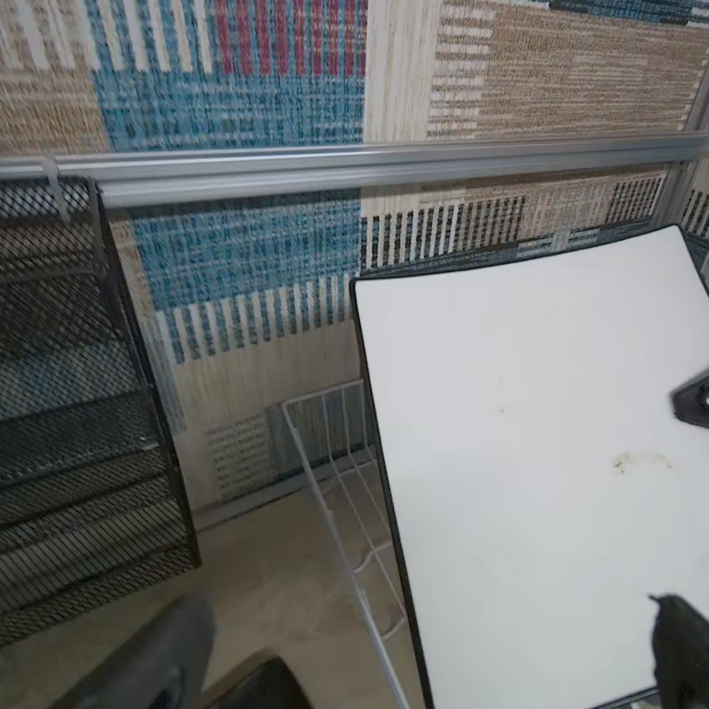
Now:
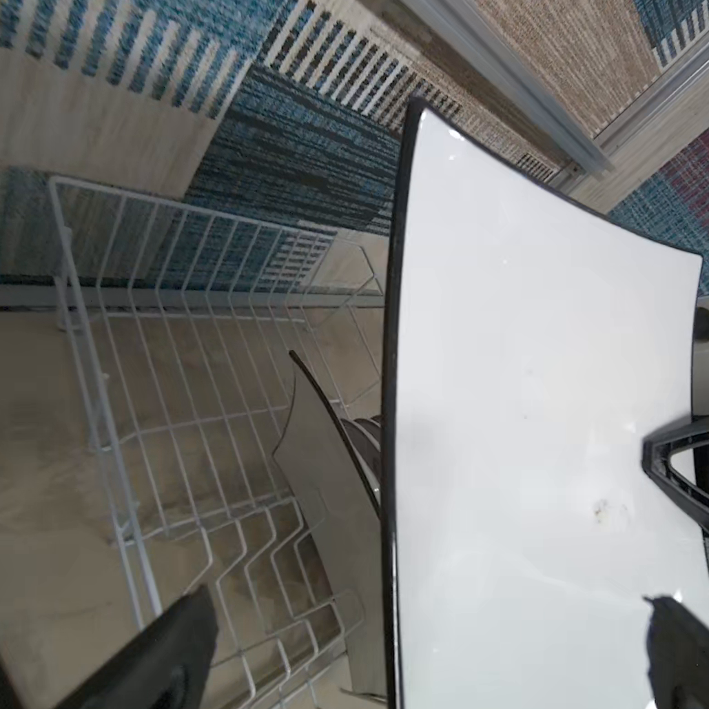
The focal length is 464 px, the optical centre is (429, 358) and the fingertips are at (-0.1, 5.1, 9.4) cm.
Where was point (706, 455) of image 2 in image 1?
out of view
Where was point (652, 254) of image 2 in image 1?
[625, 253]
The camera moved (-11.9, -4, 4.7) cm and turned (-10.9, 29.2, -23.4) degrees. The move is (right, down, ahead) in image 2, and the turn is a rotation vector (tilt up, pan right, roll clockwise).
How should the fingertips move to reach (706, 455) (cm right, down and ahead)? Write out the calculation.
Same point in image 1: out of view, so can't triangulate
Depth: about 26.7 cm
Right of the camera: about 16.1 cm
Down from the camera: about 5.2 cm
Offset = (right, down, depth) - fingertips = (16.1, 5.2, 26.7) - (-0.1, 5.1, 9.4) = (16.2, 0.1, 17.3) cm
Is that point where the fingertips would close? no
